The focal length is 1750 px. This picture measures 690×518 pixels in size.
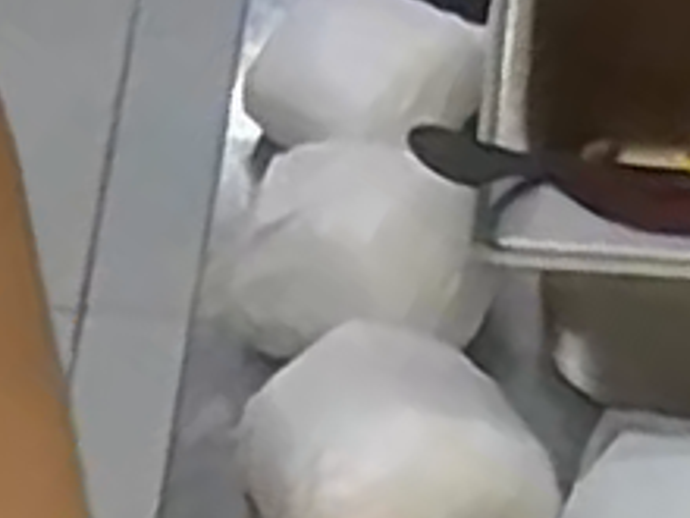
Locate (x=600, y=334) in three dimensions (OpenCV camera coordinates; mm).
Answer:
(78, 23, 537)

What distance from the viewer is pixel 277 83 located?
60.8cm

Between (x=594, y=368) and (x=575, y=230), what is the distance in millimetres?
91

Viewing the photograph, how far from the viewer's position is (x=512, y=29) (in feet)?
1.703

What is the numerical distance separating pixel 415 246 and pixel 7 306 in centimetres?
16.1

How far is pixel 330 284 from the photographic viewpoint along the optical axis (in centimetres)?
52.5

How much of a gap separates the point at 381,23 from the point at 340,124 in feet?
0.149

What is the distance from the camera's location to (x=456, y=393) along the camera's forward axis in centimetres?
50.2

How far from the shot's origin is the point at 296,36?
24.50 inches

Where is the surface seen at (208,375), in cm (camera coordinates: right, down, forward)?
(-4.2, 3.6, 55.9)

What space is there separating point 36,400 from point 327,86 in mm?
247

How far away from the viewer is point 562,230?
0.462 meters

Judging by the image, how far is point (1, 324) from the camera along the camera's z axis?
15.20 inches

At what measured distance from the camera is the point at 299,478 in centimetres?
48.9

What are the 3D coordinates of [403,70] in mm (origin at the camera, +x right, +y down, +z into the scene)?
(20, -64, 601)

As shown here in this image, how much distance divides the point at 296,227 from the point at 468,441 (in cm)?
8.6

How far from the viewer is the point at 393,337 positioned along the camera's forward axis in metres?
0.515
